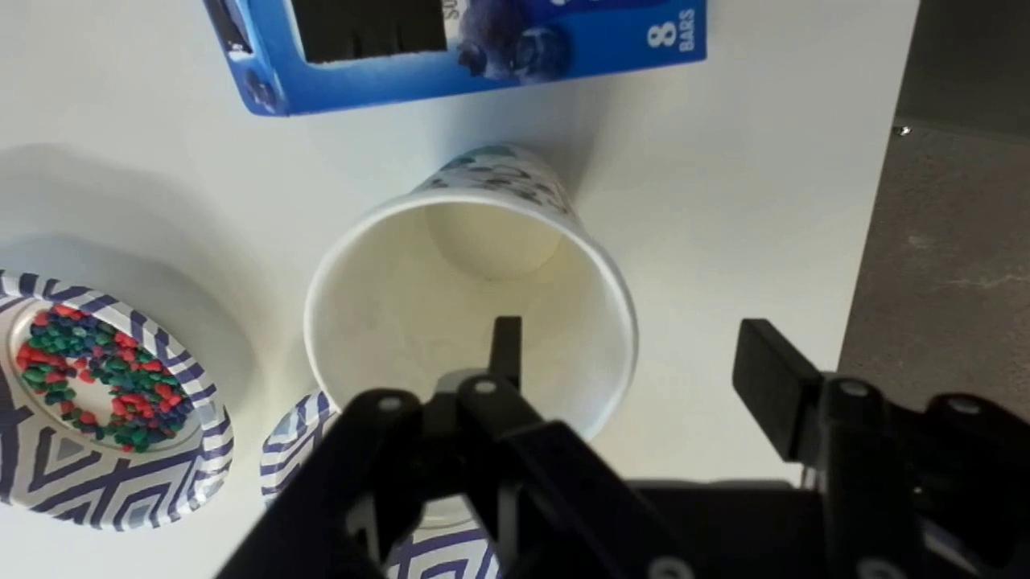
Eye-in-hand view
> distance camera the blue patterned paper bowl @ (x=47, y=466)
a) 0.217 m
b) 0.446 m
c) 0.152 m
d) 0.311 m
d) 0.311 m
